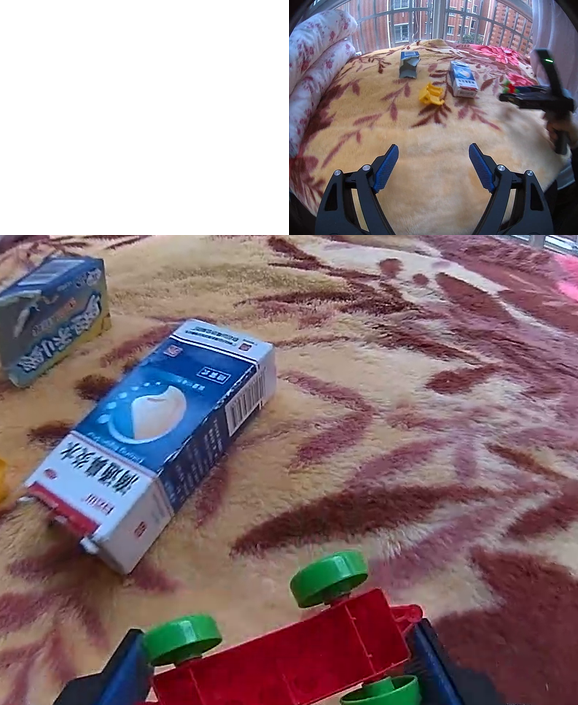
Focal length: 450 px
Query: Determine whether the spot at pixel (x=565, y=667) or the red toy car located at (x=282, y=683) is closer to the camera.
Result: the red toy car located at (x=282, y=683)
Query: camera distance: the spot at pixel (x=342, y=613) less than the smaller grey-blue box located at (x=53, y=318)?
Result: yes
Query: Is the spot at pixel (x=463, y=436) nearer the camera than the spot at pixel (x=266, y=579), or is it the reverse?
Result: the spot at pixel (x=266, y=579)
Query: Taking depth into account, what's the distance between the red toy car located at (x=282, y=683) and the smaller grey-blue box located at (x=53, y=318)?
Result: 24.3 cm
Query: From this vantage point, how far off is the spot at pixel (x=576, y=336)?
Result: 28.3 cm
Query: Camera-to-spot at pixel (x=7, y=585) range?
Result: 15.9 cm
